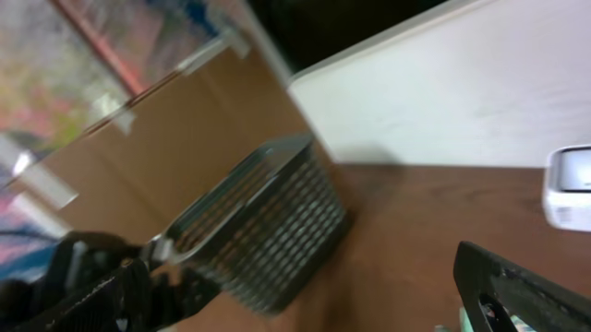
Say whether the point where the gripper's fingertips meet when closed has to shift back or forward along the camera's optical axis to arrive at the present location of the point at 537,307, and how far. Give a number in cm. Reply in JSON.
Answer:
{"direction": "back", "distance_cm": 3.3}

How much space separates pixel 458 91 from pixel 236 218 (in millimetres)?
531

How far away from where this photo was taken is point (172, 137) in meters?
0.911

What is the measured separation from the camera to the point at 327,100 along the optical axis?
98.2 cm

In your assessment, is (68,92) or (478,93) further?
(68,92)

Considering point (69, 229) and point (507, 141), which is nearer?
point (507, 141)

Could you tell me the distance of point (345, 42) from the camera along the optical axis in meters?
0.960

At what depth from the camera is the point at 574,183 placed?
46.5 cm

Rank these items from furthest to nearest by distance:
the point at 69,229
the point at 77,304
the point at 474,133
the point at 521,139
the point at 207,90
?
1. the point at 207,90
2. the point at 69,229
3. the point at 474,133
4. the point at 521,139
5. the point at 77,304

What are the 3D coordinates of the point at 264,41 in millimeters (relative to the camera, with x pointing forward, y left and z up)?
(1054, 99, 433)

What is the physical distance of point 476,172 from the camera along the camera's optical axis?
0.706m

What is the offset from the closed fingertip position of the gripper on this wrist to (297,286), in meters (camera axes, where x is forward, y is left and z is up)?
(0.614, -0.012, -0.254)

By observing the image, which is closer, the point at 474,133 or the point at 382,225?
the point at 474,133

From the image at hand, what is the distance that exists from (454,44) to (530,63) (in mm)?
129

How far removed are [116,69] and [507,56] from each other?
925 mm

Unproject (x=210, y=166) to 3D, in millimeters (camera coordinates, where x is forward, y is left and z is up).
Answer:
(977, 269, -6)

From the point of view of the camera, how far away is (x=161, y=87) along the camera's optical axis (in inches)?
34.99

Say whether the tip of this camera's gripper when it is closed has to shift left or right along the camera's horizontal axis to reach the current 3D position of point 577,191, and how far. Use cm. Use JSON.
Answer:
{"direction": "right", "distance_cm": 43.6}

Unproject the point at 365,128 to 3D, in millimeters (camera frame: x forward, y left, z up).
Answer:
(935, -226, 112)

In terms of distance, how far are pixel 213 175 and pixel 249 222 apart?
411mm

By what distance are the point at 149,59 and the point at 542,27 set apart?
0.910 meters

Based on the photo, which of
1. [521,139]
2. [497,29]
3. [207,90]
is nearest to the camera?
[497,29]

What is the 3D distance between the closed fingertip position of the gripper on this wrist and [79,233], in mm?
360

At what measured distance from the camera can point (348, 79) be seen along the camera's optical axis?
844 millimetres

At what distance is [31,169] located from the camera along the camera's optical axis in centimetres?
75.8

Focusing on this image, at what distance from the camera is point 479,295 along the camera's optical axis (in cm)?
8.1

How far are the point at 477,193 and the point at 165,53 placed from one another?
0.911 metres
